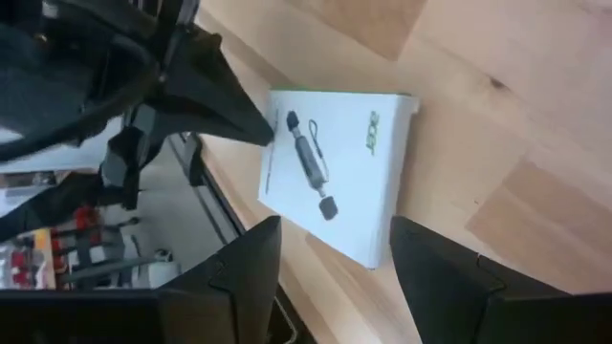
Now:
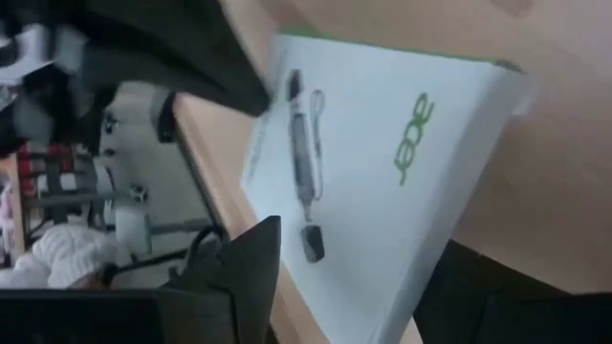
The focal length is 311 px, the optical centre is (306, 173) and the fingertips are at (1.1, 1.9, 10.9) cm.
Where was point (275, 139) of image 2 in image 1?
[282, 157]
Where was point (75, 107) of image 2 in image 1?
[138, 158]
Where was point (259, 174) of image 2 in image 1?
[273, 185]
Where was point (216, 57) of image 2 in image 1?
[233, 108]
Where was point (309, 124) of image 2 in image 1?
[309, 141]
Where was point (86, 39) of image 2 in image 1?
[154, 110]
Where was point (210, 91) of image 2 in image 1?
[233, 132]
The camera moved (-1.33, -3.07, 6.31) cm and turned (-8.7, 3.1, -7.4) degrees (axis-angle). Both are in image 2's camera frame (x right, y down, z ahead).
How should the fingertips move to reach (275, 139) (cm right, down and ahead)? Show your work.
In image 1: (282, 157)
Lens distortion: small
With the camera's turn undone = (282, 157) rotated by (8.7, -3.1, 7.4) degrees = (270, 105)
Parallax in y = 105 - 139 = -34 px
Pixels from centre = 105 - 173 = -68 px
Depth = (focal length * move down - pixels from centre * move ahead) / parallax = (311 * (-3.07) - (-68) * 6.31) / (-34) = (-954.77 - (-429.08)) / (-34) = -525.69 / (-34) = 15.5 cm
Right of the camera = (x - centre x) * depth / focal length = (275 - 306) * 15.5 / 311 = -1.5 cm
Down from the camera = (y - centre y) * depth / focal length = (139 - 173) * 15.5 / 311 = -1.7 cm
Offset = (right, down, depth) - fingertips = (-1.5, -1.7, 15.5) - (1.1, 1.9, 10.9) = (-2.6, -3.6, 4.6) cm
Between the fingers? no
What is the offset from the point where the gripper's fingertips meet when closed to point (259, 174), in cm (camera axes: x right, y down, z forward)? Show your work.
In image 1: (273, 185)
Lens distortion: small
With the camera's turn undone = (273, 185) rotated by (8.7, -3.1, 7.4) degrees = (257, 132)
Parallax in y = 132 - 174 = -42 px
Pixels from centre = 132 - 173 = -41 px
Depth = (focal length * move down - pixels from centre * move ahead) / parallax = (311 * (-3.07) - (-41) * 6.31) / (-42) = (-954.77 - (-258.71)) / (-42) = -696.06 / (-42) = 16.6 cm
Right of the camera = (x - centre x) * depth / focal length = (259 - 306) * 16.6 / 311 = -2.5 cm
Down from the camera = (y - centre y) * depth / focal length = (174 - 173) * 16.6 / 311 = 0.1 cm
Offset = (right, down, depth) - fingertips = (-2.5, 0.1, 16.6) - (1.1, 1.9, 10.9) = (-3.6, -1.8, 5.7) cm
Between the fingers? no
